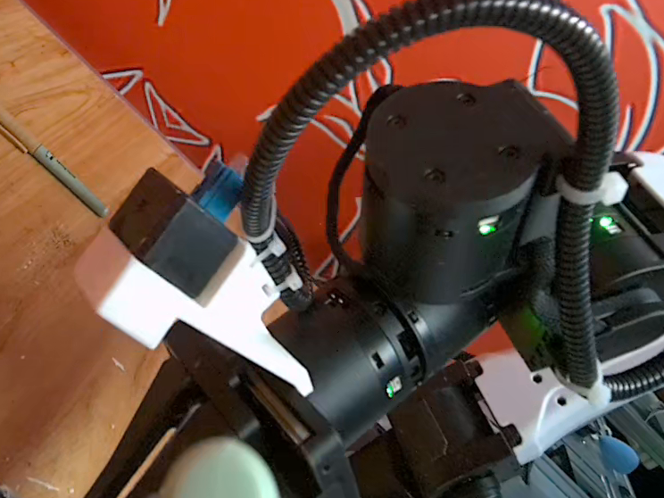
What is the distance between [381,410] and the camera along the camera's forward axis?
263 millimetres

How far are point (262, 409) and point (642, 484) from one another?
4.202 feet

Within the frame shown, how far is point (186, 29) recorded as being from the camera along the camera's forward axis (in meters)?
0.689

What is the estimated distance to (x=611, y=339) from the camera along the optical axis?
0.282m

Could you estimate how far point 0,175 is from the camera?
438 millimetres

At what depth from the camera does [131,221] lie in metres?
0.186

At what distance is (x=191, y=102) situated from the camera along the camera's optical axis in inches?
28.69

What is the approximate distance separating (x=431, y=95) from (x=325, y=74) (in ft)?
0.289

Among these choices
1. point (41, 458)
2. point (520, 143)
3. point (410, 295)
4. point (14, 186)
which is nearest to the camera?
point (520, 143)

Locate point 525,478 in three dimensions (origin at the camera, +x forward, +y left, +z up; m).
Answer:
(0.818, -0.217, -0.252)

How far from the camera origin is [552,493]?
85.1 centimetres

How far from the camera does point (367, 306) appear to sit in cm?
26.2

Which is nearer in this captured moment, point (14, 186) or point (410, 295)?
point (410, 295)

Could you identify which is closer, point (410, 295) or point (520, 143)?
point (520, 143)

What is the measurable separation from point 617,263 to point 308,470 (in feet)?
0.502

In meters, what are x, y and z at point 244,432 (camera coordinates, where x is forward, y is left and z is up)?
(0.219, 0.033, -0.060)

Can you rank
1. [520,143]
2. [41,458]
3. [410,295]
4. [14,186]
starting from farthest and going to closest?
[14,186] → [41,458] → [410,295] → [520,143]

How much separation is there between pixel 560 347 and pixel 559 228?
2.39 inches

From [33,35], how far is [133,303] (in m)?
0.538

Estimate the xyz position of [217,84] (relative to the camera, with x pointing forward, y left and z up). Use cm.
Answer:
(71.7, 14.3, 19.1)

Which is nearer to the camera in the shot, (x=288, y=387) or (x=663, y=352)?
(x=288, y=387)

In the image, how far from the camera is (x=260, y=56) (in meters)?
0.698

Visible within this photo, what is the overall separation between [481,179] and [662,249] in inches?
4.67
